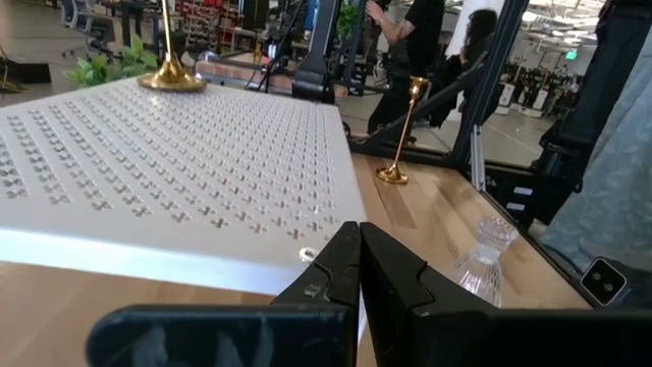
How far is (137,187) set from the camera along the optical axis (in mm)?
139

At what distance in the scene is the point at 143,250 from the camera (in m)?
0.107

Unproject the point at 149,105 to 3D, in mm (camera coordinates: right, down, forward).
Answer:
(-137, -62, 250)

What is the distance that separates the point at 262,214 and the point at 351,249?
0.223ft

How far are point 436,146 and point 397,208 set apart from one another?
12.14 inches

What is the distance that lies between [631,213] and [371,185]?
168.2 cm

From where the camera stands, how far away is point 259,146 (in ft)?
0.720

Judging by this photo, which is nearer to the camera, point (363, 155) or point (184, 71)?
point (184, 71)

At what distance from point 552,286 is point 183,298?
1.290 feet

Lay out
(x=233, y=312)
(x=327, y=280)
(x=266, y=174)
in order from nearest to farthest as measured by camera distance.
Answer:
(x=233, y=312) → (x=327, y=280) → (x=266, y=174)

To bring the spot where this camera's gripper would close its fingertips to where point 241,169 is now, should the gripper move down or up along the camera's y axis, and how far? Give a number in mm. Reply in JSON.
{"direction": "up", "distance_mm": 28}

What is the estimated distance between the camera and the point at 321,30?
25.43 inches

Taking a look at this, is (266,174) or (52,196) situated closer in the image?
(52,196)

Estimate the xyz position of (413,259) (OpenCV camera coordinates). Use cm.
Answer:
(2.0, 1.7, 7.8)

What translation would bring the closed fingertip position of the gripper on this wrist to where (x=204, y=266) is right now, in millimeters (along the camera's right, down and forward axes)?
(-53, 8, 3)

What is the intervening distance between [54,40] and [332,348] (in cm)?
451.9

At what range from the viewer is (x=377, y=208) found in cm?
50.4

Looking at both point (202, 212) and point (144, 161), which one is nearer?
point (202, 212)

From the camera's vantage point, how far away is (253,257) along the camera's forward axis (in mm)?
116

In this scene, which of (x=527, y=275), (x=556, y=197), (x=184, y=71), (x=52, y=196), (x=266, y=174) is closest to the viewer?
(x=52, y=196)

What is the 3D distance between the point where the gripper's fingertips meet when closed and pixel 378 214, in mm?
384

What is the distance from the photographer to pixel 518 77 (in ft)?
11.329

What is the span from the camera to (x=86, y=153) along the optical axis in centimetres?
15.6

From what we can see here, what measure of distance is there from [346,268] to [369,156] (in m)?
0.643

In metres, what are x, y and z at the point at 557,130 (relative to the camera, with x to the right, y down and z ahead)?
(0.514, -0.125, 0.732)

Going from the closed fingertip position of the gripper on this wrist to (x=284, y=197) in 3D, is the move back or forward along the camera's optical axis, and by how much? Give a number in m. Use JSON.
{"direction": "forward", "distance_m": 0.052}

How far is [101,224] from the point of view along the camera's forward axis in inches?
4.36
